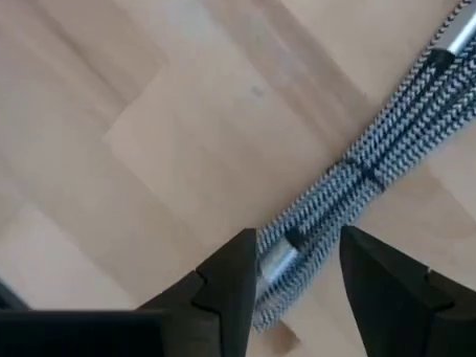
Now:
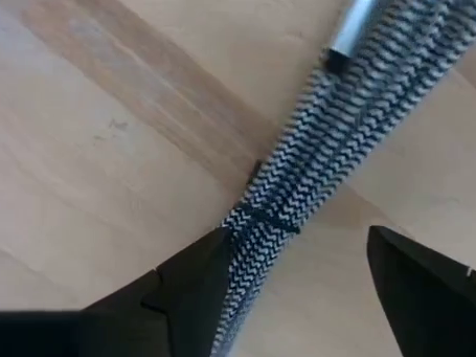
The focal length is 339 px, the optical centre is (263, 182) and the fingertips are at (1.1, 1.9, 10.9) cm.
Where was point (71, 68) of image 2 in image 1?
[232, 45]
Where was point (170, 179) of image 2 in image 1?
[285, 137]
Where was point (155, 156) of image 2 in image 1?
[279, 118]
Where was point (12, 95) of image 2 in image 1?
[182, 61]
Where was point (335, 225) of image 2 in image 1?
[407, 194]
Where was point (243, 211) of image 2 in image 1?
[344, 161]
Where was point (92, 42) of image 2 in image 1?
[253, 28]
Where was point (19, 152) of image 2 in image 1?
[175, 103]
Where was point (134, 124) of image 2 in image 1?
[269, 93]
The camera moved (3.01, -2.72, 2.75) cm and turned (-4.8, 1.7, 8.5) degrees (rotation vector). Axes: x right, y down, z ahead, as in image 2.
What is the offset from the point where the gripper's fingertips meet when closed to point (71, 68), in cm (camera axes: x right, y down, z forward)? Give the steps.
In image 1: (232, 45)
Lens distortion: small
With the camera's turn undone = (232, 45) rotated by (4.8, -1.7, -8.5) degrees = (198, 17)
Parallax in x = 198 - 71 = 127 px
Pixels from centre = 198 - 263 = -65 px
Depth = (focal length × move right - pixels from centre × move ahead) / parallax = (339 × 3.01 - (-65) × 2.75) / 127 = (1020.39 - (-178.75)) / 127 = 1199.14 / 127 = 9.4 cm
Right of the camera = (x - centre x) × depth / focal length = (71 - 263) × 9.4 / 339 = -5.3 cm
Down from the camera = (y - centre y) × depth / focal length = (68 - 182) × 9.4 / 339 = -3.2 cm
Offset = (right, down, depth) - fingertips = (-5.3, -3.2, 9.4) - (1.1, 1.9, 10.9) = (-6.4, -5.1, -1.5) cm
Would the fingertips close on that exact spot? no
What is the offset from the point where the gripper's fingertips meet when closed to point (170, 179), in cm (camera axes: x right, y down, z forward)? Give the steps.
In image 1: (285, 137)
Lens distortion: small
With the camera's turn undone = (285, 137) rotated by (4.8, -1.7, -8.5) degrees = (266, 106)
Parallax in x = 266 - 170 = 96 px
Pixels from centre = 266 - 263 = 3 px
Depth = (focal length × move right - pixels from centre × move ahead) / parallax = (339 × 3.01 - 3 × 2.75) / 96 = (1020.39 - 8.25) / 96 = 1012.14 / 96 = 10.5 cm
Right of the camera = (x - centre x) × depth / focal length = (170 - 263) × 10.5 / 339 = -2.9 cm
Down from the camera = (y - centre y) × depth / focal length = (179 - 182) × 10.5 / 339 = -0.1 cm
Offset = (right, down, depth) - fingertips = (-2.9, -0.1, 10.5) - (1.1, 1.9, 10.9) = (-4.0, -2.0, -0.4) cm
Would the fingertips close on that exact spot? no
